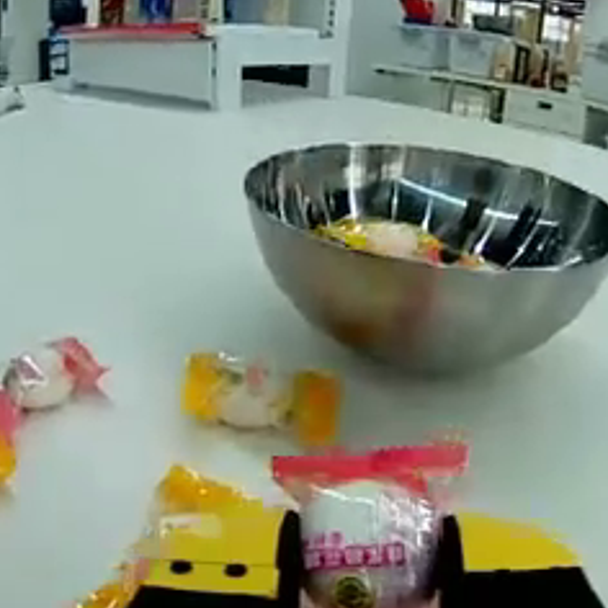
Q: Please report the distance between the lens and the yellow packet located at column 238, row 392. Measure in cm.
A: About 22.4 centimetres from the camera.
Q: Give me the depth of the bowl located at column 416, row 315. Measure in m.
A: The camera is 0.209 metres from the bowl located at column 416, row 315.
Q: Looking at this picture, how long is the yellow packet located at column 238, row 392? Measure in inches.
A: 2.7 inches, roughly.
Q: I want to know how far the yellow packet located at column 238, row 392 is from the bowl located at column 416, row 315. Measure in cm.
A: Straight line: 8.4 centimetres.
